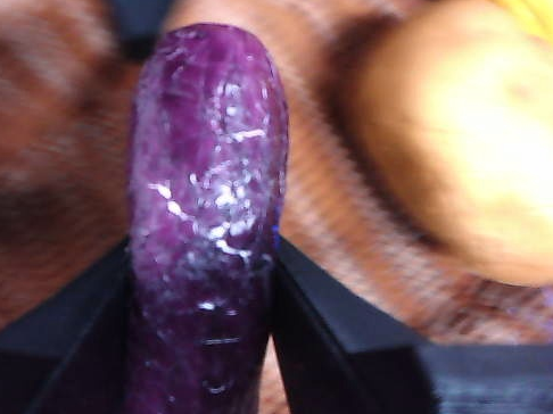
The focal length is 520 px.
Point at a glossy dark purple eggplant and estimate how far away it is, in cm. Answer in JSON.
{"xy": [206, 201], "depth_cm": 9.0}
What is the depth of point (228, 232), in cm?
9.1
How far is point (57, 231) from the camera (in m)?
0.169
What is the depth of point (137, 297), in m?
0.097
